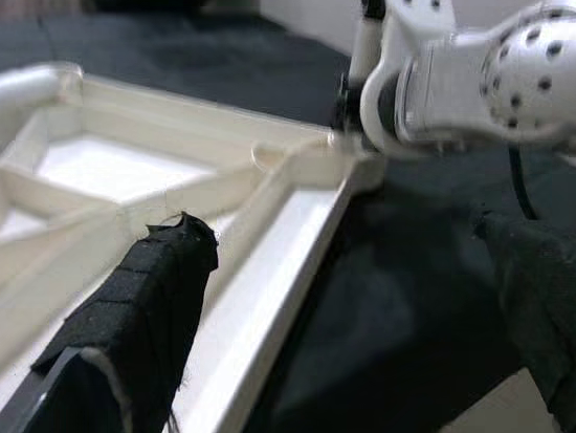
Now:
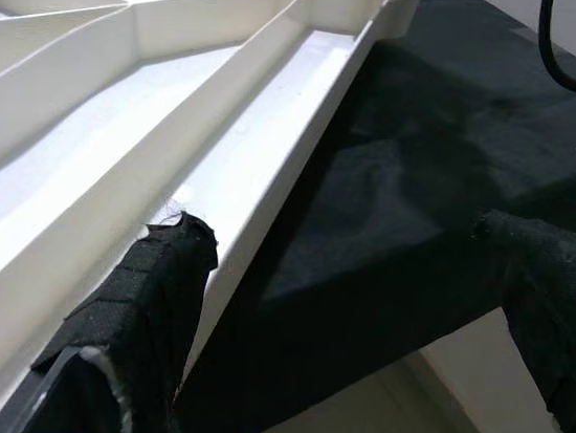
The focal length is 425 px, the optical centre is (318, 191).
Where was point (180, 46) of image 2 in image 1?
hidden
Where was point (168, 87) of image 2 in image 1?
hidden
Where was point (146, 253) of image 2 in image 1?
on the gripper
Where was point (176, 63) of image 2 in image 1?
hidden
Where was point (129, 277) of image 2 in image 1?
on the gripper
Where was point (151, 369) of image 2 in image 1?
on the gripper
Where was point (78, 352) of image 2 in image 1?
on the gripper
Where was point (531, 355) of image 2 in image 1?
on the gripper
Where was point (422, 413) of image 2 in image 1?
out of view
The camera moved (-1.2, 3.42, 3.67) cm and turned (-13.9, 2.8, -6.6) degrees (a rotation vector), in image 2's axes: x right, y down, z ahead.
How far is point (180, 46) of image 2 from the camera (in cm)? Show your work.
In image 1: hidden, so can't triangulate
Depth by eye ≈ 23.6 cm
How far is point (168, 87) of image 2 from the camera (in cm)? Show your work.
In image 1: hidden, so can't triangulate
Depth by eye ≈ 21.9 cm
